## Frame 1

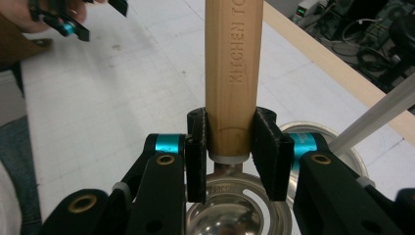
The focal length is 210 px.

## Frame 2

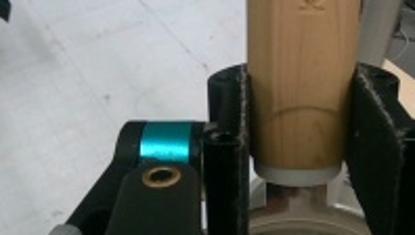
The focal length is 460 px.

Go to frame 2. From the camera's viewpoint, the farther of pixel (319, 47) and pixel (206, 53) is pixel (206, 53).
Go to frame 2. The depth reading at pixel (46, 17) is 623mm.
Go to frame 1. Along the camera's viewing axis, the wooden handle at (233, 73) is 90mm out.
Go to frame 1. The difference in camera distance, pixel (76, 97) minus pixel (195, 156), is 282mm.
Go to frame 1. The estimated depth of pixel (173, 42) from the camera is 447mm.
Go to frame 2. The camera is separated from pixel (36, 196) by 438mm.
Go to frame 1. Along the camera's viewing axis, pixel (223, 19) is 85mm out.
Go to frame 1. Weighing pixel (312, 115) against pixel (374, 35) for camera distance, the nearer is pixel (312, 115).
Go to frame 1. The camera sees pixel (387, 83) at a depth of 1085mm.
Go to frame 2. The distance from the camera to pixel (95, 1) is 646mm.
